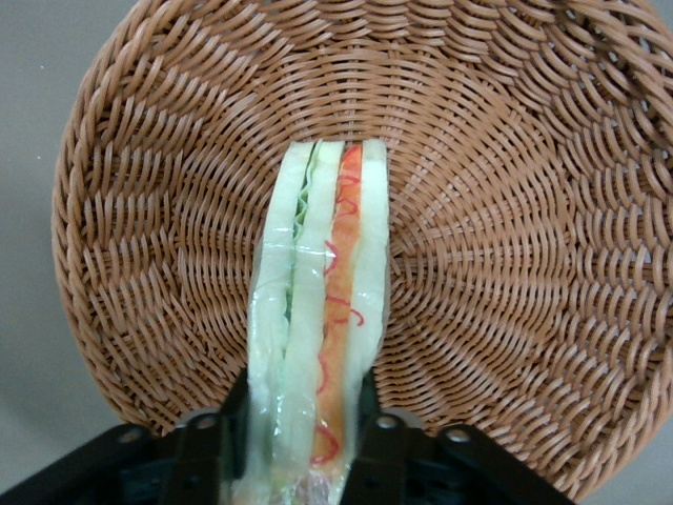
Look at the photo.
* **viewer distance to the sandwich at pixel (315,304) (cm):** 14.8
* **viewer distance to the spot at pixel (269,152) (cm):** 21.1
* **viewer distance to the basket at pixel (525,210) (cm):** 20.2
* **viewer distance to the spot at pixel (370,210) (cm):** 16.6
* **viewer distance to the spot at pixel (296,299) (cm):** 14.9
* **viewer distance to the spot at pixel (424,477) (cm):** 10.5
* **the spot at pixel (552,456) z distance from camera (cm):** 19.8
